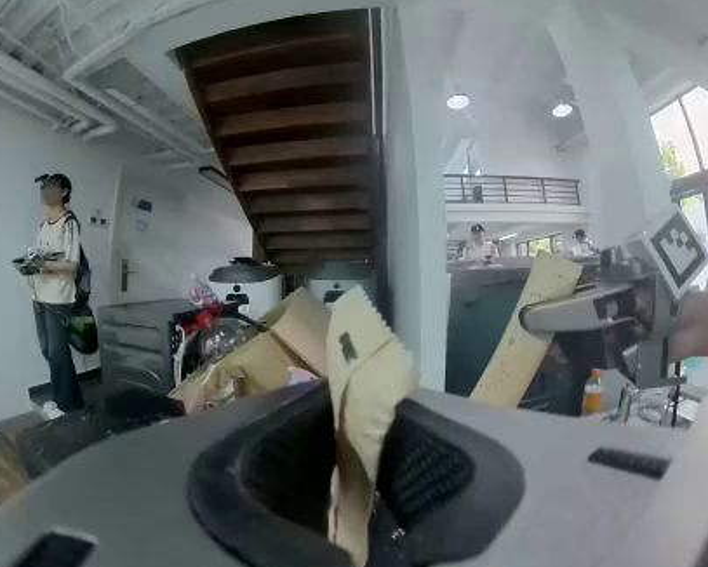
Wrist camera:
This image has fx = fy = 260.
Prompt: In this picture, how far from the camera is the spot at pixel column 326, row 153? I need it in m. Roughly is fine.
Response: 1.9

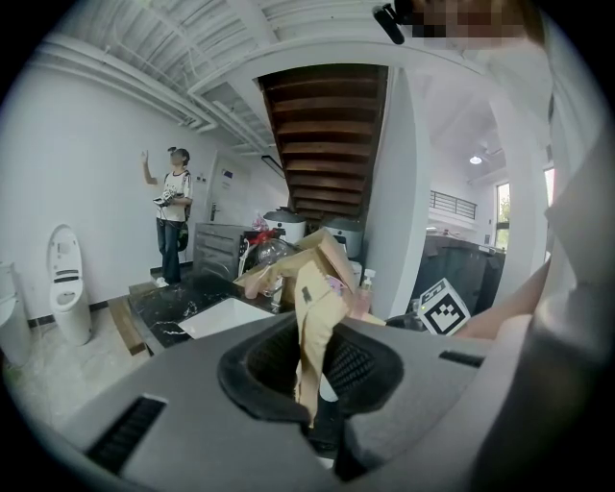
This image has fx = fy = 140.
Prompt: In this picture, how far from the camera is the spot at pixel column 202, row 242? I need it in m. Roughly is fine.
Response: 1.0

